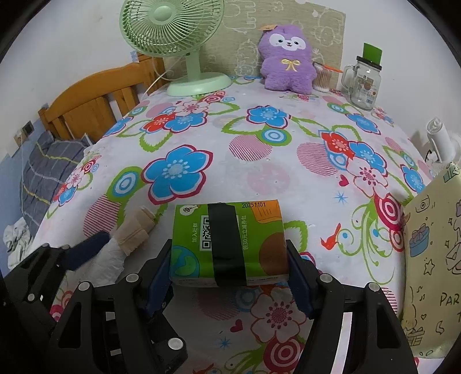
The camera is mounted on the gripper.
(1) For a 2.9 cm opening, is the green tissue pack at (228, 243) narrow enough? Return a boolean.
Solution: false
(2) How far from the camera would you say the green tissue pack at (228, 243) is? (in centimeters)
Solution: ~10.2 cm
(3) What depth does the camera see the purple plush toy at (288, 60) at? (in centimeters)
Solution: ~30.2 cm
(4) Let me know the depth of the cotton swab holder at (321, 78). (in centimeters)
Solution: ~34.8 cm
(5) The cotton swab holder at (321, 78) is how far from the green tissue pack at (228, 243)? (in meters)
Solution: ~0.492 m
